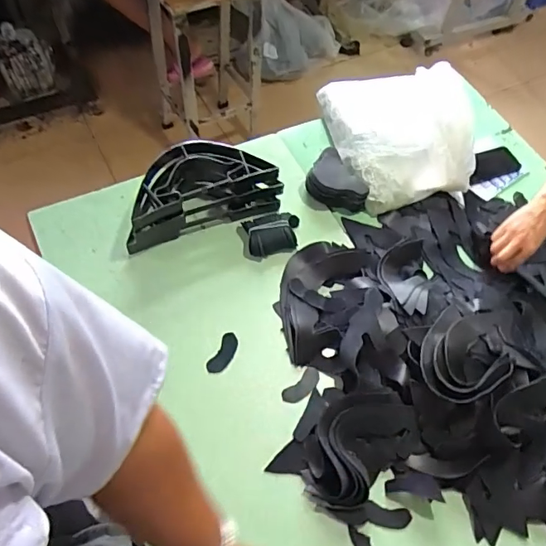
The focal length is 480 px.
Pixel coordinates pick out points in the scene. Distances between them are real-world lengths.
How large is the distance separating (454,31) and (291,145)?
1.77 meters

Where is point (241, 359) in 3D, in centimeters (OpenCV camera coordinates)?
(-5.2, 14.2, 78.2)

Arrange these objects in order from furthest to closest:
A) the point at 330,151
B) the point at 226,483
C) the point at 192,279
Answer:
1. the point at 330,151
2. the point at 192,279
3. the point at 226,483

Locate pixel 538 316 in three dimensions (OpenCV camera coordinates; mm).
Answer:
(497, 81, 877)

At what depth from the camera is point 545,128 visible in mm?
2328

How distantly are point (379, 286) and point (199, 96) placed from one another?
1.42 meters

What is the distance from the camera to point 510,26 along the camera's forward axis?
242.1 cm

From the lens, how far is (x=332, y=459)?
674 mm

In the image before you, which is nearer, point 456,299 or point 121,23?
point 456,299

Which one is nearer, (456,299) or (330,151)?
(456,299)

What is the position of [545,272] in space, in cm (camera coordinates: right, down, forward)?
(53.8, -0.1, 92.7)

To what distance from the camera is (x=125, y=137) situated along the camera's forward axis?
6.031 ft

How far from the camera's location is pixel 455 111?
119.6cm

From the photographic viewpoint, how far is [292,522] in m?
0.67

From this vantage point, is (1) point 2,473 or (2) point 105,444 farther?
(2) point 105,444

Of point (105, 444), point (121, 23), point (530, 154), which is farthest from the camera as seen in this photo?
point (121, 23)

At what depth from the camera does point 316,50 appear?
6.822 feet

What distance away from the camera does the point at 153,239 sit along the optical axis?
33.66 inches

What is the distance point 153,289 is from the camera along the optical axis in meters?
0.82

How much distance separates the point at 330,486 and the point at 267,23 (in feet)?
6.21

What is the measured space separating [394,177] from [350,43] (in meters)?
1.57

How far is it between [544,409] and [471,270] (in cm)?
29.3

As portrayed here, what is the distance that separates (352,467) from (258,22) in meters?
1.31
